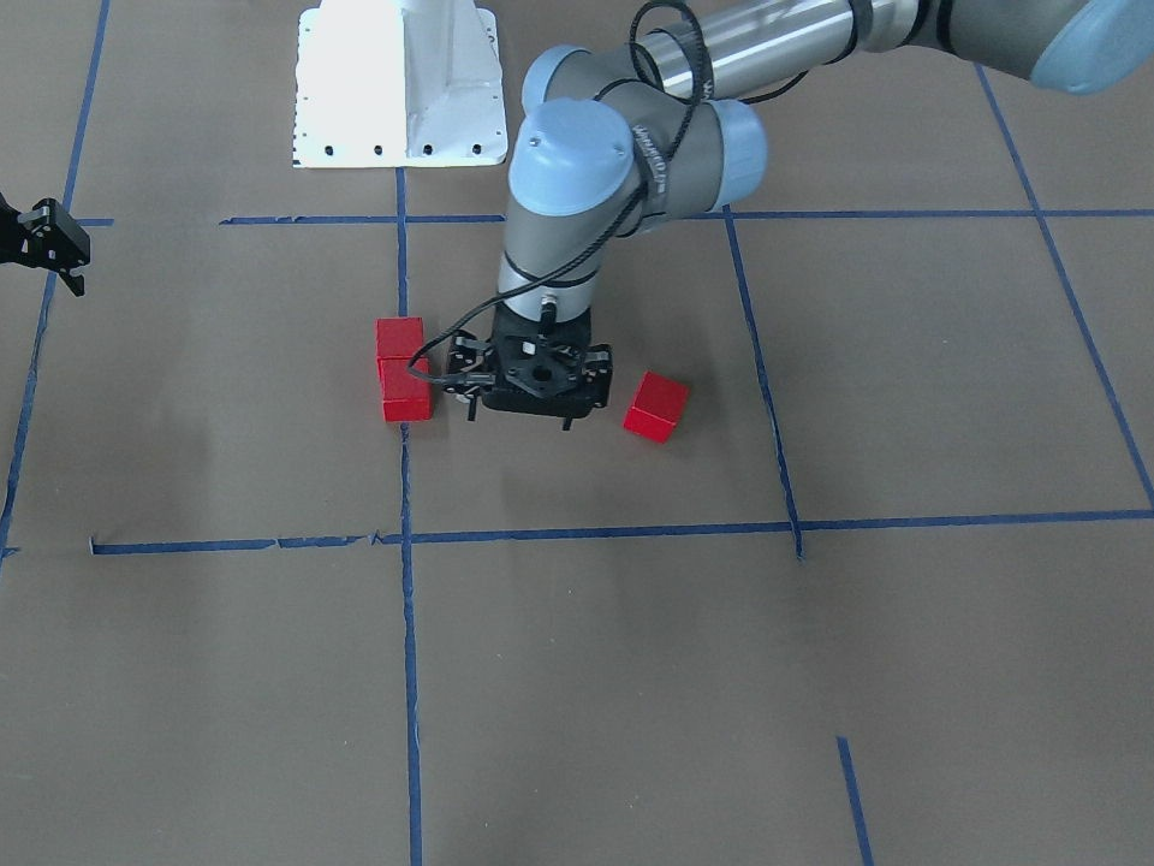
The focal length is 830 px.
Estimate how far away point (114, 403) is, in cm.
88.0
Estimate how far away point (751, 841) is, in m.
0.736
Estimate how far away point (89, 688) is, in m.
0.763
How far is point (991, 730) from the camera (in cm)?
78.1
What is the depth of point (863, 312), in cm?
97.3
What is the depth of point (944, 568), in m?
0.847
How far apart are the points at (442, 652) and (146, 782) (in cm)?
28.5
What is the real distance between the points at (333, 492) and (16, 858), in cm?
41.6
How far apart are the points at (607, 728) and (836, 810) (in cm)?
21.3
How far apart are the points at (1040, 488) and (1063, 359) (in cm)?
18.1
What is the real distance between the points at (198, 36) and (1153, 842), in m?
1.379
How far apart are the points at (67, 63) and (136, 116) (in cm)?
12.9
